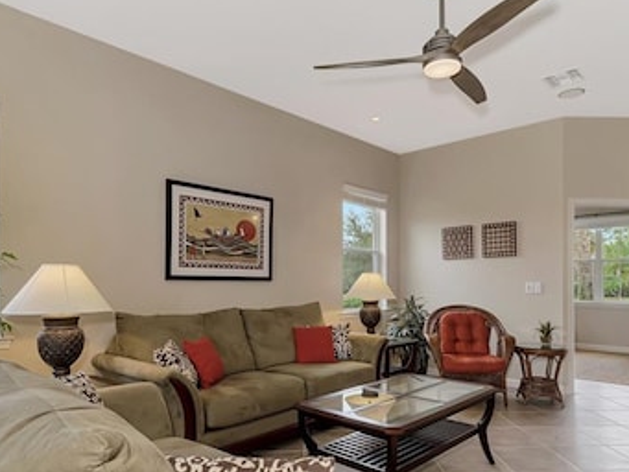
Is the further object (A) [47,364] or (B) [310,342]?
(B) [310,342]

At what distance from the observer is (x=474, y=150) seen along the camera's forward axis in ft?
17.8

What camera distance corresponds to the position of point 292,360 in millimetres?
3889

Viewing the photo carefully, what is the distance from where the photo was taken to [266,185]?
442 cm

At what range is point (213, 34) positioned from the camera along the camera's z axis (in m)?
3.24

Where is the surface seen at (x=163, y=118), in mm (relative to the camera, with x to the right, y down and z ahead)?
(-1164, -881, 3702)

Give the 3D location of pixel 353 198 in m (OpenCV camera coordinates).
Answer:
(0.45, -0.41, 5.46)

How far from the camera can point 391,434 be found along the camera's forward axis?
2.16m

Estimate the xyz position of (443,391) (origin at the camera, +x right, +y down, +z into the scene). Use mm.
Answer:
(831, 1011, 2893)

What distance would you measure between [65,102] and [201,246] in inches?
54.2

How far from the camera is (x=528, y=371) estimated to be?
14.1 ft

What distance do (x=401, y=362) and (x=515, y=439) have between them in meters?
1.75

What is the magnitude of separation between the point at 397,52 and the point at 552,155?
7.73 ft

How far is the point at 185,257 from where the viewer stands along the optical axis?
3756 millimetres

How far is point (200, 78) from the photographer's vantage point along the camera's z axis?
3.94 metres

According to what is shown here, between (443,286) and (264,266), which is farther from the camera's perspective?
(443,286)

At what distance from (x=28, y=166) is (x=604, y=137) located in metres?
5.07

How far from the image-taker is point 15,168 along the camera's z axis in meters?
2.94

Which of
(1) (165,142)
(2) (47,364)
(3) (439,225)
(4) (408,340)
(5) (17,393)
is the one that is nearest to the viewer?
(5) (17,393)

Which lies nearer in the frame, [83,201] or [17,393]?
[17,393]

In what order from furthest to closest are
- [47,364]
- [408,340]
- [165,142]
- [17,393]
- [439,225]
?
[439,225], [408,340], [165,142], [47,364], [17,393]

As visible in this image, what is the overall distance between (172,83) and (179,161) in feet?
1.95

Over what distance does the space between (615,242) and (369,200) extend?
451cm
